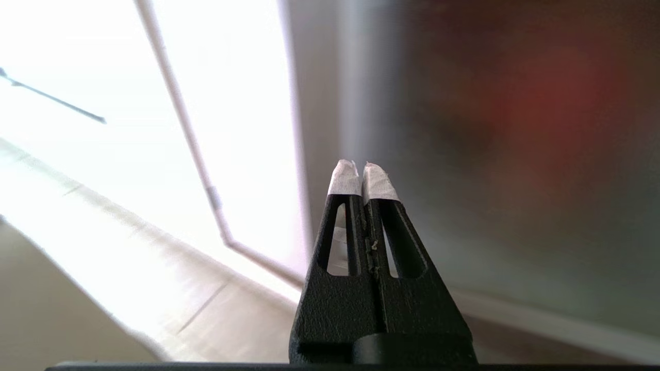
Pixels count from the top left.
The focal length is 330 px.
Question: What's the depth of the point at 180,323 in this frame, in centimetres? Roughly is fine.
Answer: 132 cm

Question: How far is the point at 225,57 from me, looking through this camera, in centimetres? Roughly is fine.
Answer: 74 cm

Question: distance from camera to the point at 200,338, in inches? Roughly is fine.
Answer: 50 in

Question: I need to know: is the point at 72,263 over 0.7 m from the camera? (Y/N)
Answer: Y

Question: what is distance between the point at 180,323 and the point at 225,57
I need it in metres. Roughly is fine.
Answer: 1.08 m

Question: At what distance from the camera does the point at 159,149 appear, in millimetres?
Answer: 1102 mm

